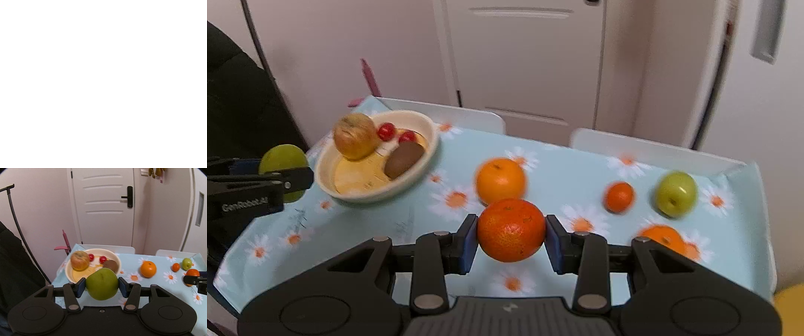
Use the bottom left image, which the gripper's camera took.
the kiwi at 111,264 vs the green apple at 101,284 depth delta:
8.0in
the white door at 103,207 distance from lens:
43.6in
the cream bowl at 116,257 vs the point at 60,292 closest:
the point at 60,292
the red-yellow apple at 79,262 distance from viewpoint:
12.6in
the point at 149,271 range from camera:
11.6in
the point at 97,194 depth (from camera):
39.9in
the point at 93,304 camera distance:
10.1in
